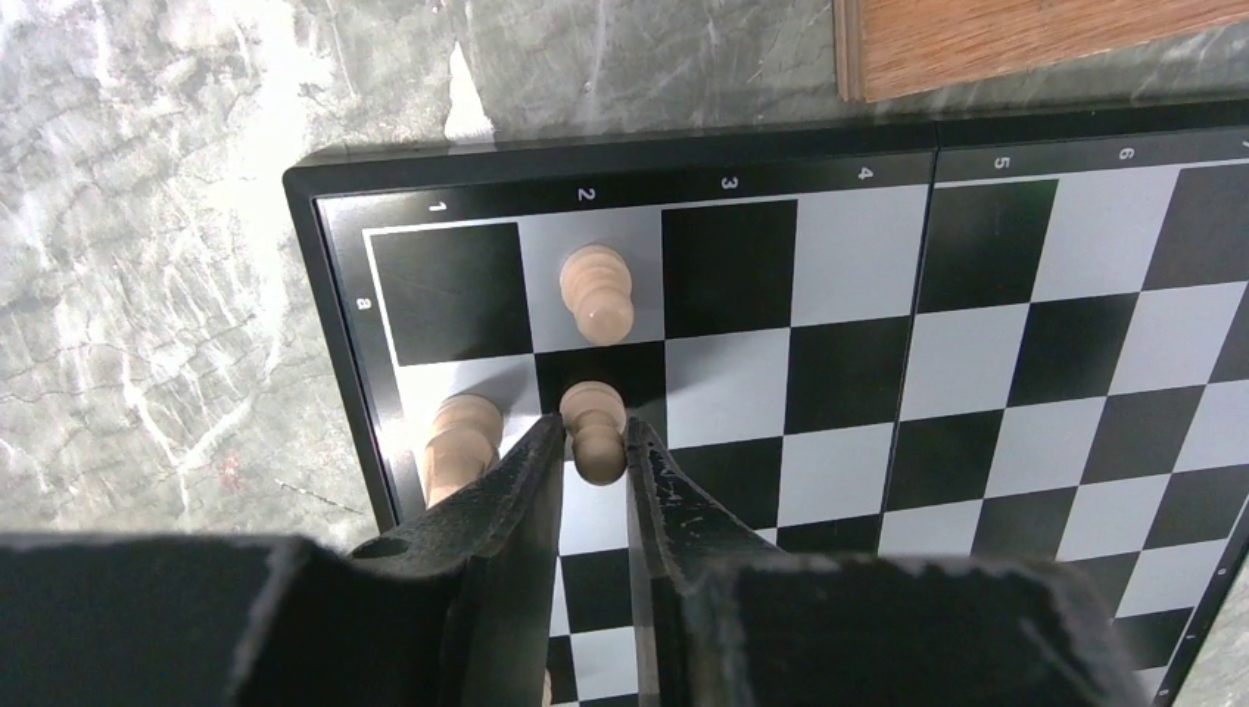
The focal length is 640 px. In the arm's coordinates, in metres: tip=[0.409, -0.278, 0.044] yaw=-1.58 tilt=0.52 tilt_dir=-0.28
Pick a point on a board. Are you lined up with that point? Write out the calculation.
Board: at (930, 360)
Where the gripper would land: (596, 431)
Error right in the image ≈ 0.090 m
Error up in the image ≈ 0.011 m
Image right, in the arm's axes = (cos(yaw), sin(yaw)) = (cos(-1.58), sin(-1.58)) = (-0.009, -1.000)
Image up, in the arm's axes = (-sin(yaw), cos(yaw)) = (1.000, -0.009)
Move = error right × image right + error up × image up = 0.090 × (-0.009, -1.000) + 0.011 × (1.000, -0.009) = (0.010, -0.090) m
Goal = tip + move = (0.409, -0.278) + (0.010, -0.090) = (0.419, -0.368) m
Distance to move = √(0.010² + (-0.090)²) = 0.091 m
Lined up (within 0.02 m)? 0.091 ≥ 0.02, so no
